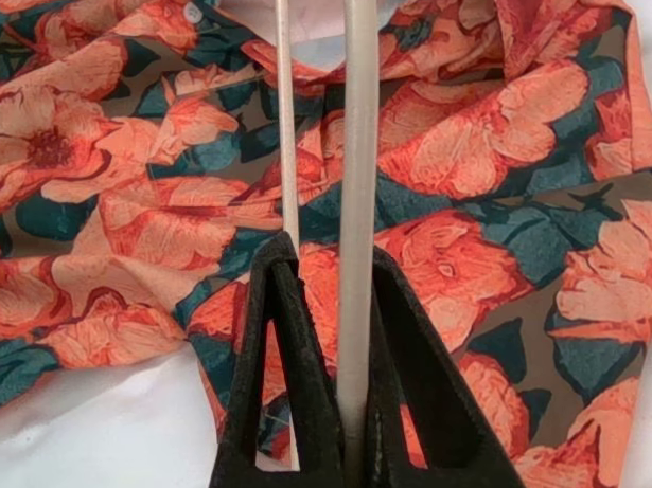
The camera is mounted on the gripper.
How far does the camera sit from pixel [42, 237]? ~0.375m
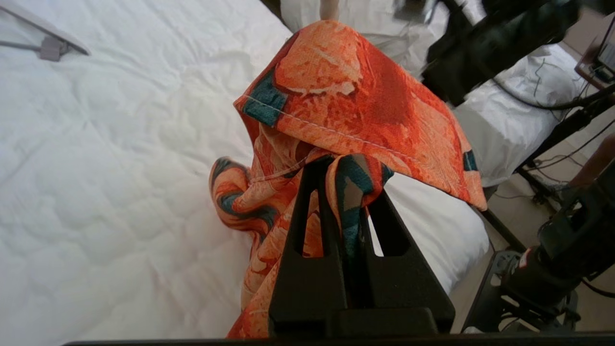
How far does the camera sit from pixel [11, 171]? ~0.435m
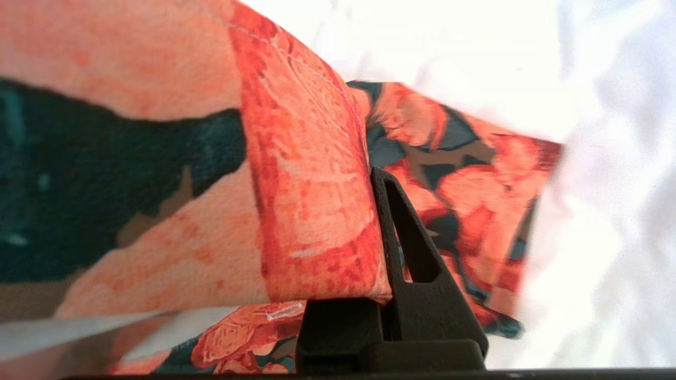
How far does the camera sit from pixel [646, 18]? ~0.216m
